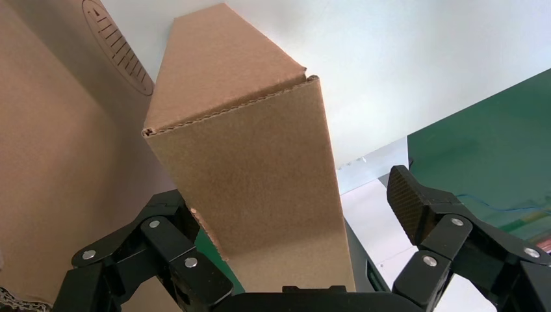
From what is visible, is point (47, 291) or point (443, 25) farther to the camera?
point (443, 25)

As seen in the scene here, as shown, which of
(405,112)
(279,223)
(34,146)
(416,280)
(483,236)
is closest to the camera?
(416,280)

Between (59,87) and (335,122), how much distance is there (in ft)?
0.997

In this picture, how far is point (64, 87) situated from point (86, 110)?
28mm

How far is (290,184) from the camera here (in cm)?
12.1

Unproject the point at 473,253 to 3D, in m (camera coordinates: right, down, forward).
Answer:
(0.070, 0.033, 0.100)

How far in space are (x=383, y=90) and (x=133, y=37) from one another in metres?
0.297

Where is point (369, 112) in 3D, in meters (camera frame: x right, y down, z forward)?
(0.126, -0.063, 0.383)

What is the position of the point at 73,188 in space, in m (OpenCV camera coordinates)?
(-0.160, 0.023, 0.220)

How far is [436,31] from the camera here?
1.134ft

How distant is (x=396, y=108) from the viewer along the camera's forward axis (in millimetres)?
391

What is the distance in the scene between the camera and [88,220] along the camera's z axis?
0.221 metres

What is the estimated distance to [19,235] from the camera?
0.530ft

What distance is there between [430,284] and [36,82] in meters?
0.304

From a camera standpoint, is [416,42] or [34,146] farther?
[416,42]

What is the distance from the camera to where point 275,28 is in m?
0.298

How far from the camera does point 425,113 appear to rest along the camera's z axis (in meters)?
0.408

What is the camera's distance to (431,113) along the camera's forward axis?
411 millimetres

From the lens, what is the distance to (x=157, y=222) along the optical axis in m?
0.108

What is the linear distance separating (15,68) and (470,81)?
0.514m

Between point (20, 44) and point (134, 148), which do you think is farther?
point (134, 148)

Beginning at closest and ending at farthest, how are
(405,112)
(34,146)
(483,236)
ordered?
(483,236)
(34,146)
(405,112)

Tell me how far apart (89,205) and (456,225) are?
0.253 metres
